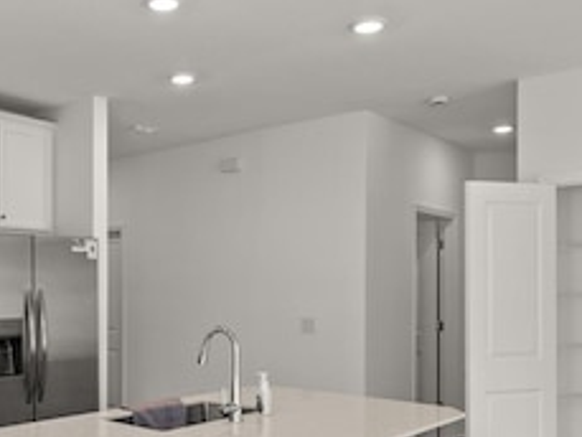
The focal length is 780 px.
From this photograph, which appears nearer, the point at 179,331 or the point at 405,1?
the point at 405,1

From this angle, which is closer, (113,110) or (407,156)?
(113,110)

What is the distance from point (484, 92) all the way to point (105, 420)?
3.42m

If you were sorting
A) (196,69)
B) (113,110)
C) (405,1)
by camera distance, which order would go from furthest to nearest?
(113,110) > (196,69) > (405,1)

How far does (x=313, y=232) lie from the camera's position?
590 cm

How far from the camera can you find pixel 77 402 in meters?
4.36

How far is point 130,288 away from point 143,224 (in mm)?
594

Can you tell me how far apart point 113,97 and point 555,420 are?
10.7 ft

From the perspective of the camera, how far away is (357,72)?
15.4 feet

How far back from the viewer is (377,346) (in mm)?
5722

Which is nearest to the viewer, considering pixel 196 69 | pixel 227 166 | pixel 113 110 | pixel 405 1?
pixel 405 1

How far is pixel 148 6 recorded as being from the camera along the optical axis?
3.38 meters

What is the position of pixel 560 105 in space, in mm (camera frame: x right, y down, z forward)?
(1485, -632, 4921)

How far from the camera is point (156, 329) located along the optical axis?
265 inches

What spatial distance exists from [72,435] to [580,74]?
360 centimetres

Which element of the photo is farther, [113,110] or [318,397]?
[113,110]

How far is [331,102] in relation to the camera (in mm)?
5415

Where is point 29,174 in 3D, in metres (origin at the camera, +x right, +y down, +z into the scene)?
(-1.68, -0.29, 4.77)

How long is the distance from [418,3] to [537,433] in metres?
2.56

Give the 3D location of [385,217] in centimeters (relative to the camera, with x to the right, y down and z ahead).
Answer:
(64, 0, 597)

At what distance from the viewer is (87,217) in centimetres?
475

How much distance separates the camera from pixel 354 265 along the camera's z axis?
223 inches

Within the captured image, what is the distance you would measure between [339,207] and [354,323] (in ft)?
2.78
